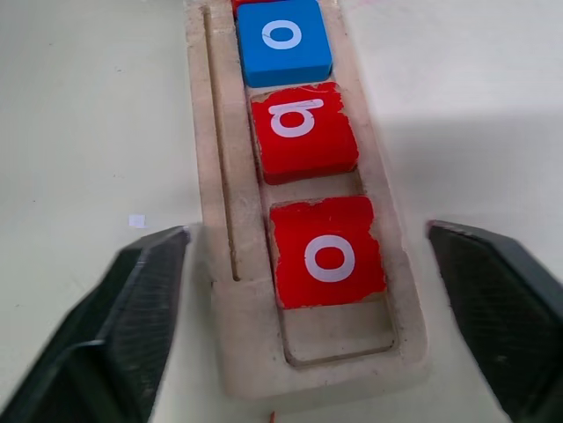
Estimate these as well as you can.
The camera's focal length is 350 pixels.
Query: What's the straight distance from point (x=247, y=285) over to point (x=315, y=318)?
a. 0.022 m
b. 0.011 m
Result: a.
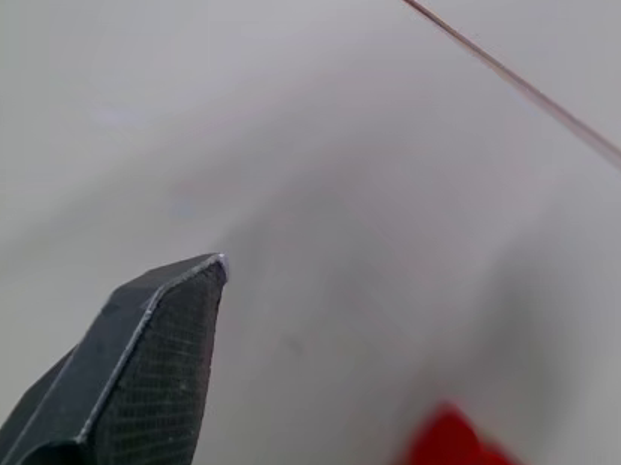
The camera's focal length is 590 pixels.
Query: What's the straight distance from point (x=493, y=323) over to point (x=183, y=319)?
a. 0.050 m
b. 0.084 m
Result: b.
